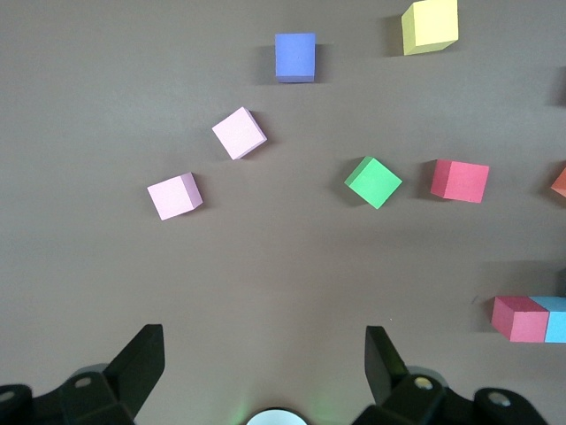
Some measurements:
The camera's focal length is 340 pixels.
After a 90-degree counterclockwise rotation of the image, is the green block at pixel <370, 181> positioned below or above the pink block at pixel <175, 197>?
above
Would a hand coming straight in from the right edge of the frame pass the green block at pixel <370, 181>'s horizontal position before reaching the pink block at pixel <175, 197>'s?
yes
